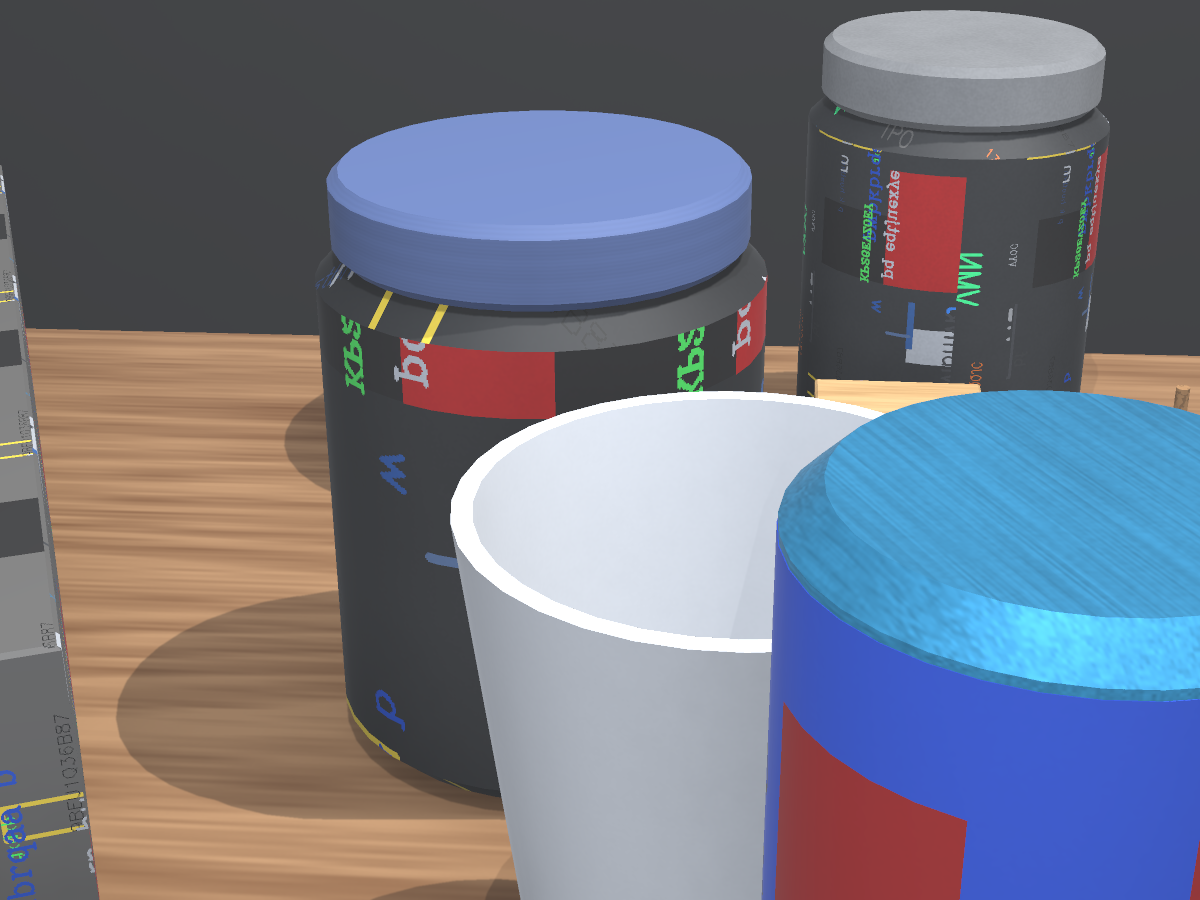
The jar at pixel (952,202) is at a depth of 0.43 m.
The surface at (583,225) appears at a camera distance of 0.30 m.
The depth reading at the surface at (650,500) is 0.29 m.
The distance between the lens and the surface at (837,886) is 0.16 m.
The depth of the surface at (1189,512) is 0.16 m.
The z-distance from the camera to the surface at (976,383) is 0.45 m.
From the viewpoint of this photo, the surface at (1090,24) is 0.79 m away.
